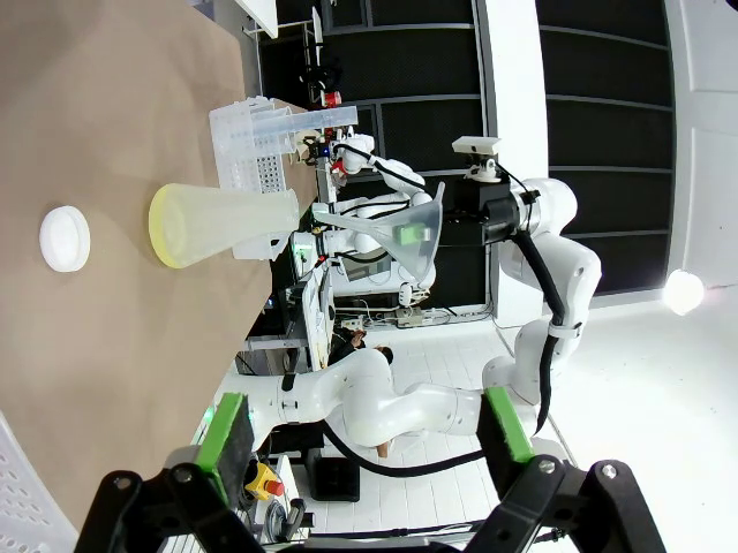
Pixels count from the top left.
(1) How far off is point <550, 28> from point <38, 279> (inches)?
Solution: Straight line: 197.8in.
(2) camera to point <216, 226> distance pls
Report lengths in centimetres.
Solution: 43.7cm or so.
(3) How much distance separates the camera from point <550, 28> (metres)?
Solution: It's roughly 3.702m from the lens.
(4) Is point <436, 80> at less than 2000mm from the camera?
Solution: No.
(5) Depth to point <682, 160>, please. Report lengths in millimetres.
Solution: The camera is 4264mm from point <682, 160>.
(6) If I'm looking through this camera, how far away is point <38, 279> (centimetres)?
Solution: 24.3cm, roughly.
